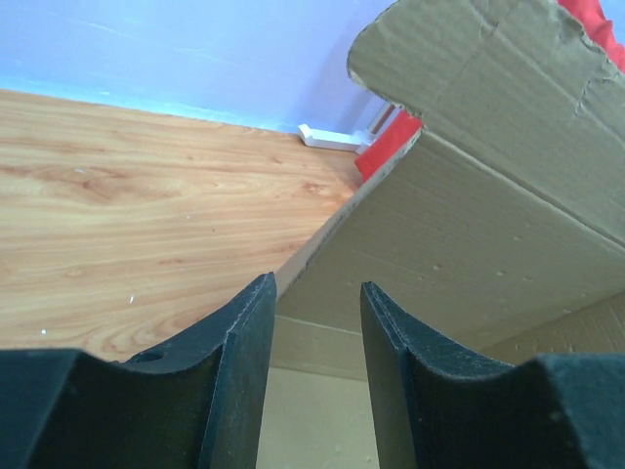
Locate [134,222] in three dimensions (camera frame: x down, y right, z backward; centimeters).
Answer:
(-1.5, -18.1, -37.2)

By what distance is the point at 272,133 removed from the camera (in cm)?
66.6

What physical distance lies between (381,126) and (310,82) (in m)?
0.192

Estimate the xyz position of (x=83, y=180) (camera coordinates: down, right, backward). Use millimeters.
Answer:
(-58, -235, -377)

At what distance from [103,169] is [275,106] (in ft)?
1.135

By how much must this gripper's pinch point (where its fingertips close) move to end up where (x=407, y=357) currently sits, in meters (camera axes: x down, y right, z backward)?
(0.005, 0.019, 0.073)

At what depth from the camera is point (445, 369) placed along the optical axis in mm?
65

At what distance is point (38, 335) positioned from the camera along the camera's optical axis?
260 mm

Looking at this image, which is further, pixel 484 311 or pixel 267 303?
pixel 484 311

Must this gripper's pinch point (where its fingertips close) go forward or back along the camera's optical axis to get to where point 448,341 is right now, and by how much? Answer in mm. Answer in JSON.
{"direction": "back", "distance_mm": 62}

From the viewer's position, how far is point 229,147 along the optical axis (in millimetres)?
563

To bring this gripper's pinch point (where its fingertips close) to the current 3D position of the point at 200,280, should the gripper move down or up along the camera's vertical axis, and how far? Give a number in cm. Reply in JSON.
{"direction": "down", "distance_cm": 2.3}

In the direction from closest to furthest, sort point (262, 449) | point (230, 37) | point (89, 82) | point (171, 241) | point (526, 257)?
point (526, 257) → point (262, 449) → point (171, 241) → point (89, 82) → point (230, 37)

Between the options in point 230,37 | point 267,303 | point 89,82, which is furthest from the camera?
point 230,37

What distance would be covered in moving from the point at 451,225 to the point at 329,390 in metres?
0.215

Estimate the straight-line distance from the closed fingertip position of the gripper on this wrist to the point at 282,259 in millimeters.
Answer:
300

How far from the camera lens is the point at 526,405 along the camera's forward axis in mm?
36

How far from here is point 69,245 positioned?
1.049 ft

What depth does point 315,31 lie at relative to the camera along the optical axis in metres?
0.597

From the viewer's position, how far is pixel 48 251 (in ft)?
1.006

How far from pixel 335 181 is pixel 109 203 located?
376 millimetres

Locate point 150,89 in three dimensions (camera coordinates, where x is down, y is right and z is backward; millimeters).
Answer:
(-204, -230, -519)

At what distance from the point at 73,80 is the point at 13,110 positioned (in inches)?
3.60

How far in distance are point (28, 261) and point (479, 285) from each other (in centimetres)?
33.4

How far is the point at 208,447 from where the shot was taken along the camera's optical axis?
6.9 cm

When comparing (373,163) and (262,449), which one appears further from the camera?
(373,163)

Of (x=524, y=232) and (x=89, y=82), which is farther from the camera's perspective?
(x=89, y=82)
